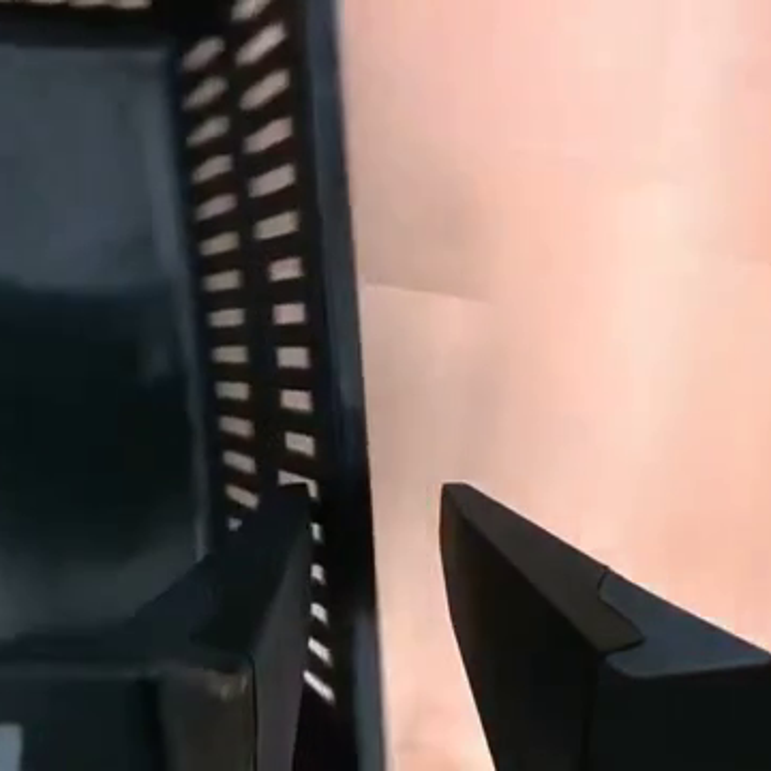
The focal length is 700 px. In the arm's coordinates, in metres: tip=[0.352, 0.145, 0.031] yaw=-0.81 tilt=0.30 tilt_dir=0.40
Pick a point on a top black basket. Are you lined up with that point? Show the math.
Top black basket: pixel (3, 352)
Spot straight below the gripper: (385, 507)
Gap right in the image ~ -0.068 m
Gap up in the image ~ 0.023 m
Image right, in the arm's axes = (cos(yaw), sin(yaw)) = (cos(-0.81), sin(-0.81)) = (0.689, -0.724)
Image up, in the arm's axes = (-sin(yaw), cos(yaw)) = (0.724, 0.689)
Move = gap right * image right + gap up * image up = -0.068 * (0.689, -0.724) + 0.023 * (0.724, 0.689) = (-0.030, 0.065) m
Target = tip + move = (0.352, 0.145) + (-0.030, 0.065) = (0.322, 0.210) m
Distance to move = sqrt((-0.030)**2 + 0.065**2) = 0.072 m
Lined up (within 0.02 m)? 0.072 >= 0.02, so no
